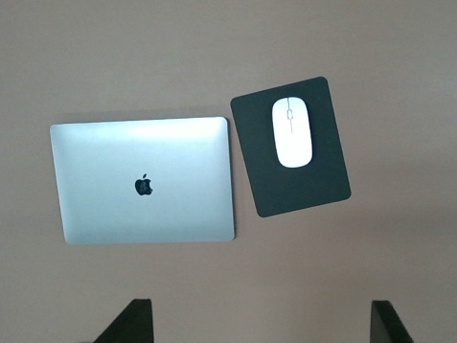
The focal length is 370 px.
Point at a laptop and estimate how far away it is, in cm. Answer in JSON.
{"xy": [138, 180], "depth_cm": 63.2}
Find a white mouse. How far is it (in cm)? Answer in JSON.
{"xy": [288, 113], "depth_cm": 59.5}
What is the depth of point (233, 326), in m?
0.675
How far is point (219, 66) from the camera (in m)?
0.608
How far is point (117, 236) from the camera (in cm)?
65.0
